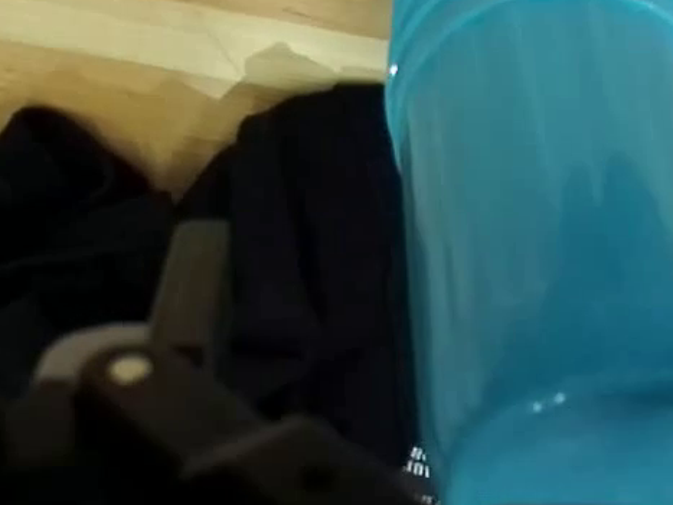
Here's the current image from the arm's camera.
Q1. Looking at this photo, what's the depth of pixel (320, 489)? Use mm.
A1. Looks like 91 mm.

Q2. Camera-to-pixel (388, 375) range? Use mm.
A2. Its depth is about 397 mm.

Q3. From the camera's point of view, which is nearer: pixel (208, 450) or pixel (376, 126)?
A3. I'd say pixel (208, 450).

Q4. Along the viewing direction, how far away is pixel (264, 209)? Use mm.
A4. 345 mm or so.

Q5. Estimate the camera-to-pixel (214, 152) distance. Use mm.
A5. Around 391 mm.

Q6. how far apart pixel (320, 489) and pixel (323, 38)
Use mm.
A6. Close to 288 mm.

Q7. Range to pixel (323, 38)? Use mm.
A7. About 363 mm from the camera.

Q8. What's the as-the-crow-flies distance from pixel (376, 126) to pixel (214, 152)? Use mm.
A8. 65 mm

